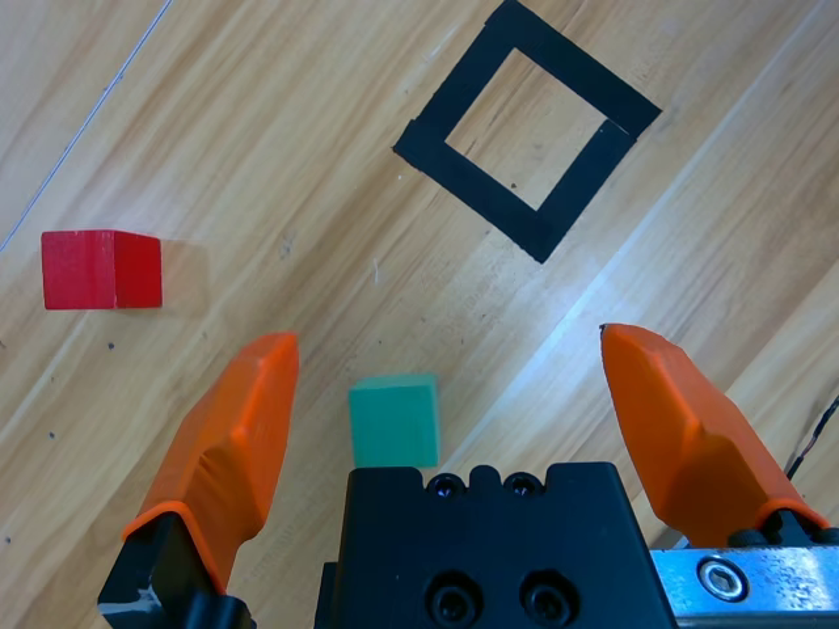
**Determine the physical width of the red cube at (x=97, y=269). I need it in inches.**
1.5

